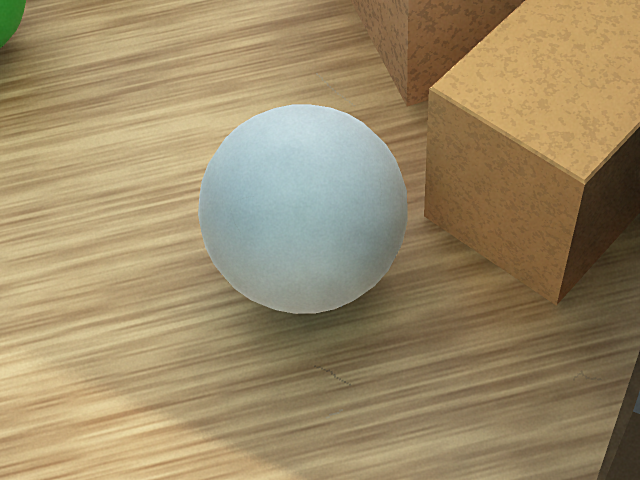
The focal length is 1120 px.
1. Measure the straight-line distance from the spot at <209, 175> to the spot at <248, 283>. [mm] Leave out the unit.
35
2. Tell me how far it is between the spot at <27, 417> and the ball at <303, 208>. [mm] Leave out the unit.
116
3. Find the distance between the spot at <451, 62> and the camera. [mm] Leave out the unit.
412
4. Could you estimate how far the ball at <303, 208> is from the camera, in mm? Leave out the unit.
326
